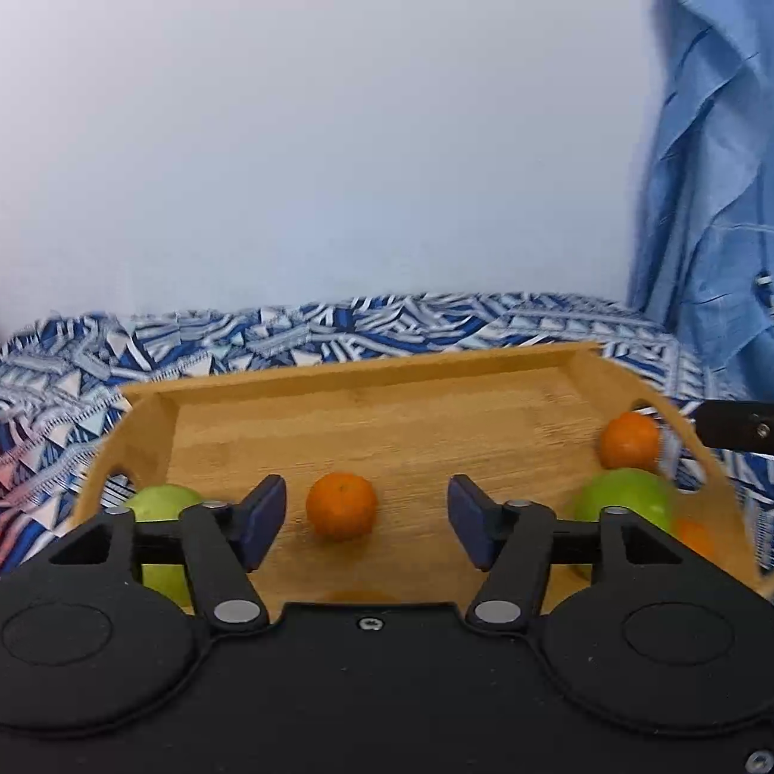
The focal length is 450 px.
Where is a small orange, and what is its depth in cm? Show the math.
Pixel: (340, 501)
Edge pixels: (305, 506), (376, 506)
Size in pixels = 376 − 305 = 71 px
Actual size ≈ 3.5 cm
Depth = focal length × actual size ÷ size in pixels = 450 × 3.5 ÷ 71 = 22.2 cm
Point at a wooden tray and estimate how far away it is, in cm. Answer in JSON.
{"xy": [515, 420], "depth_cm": 29.3}
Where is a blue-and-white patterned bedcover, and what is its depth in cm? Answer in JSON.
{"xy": [43, 406], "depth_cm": 31.7}
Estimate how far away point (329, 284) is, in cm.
50.6
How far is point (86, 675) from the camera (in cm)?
3.9
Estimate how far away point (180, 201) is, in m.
0.416
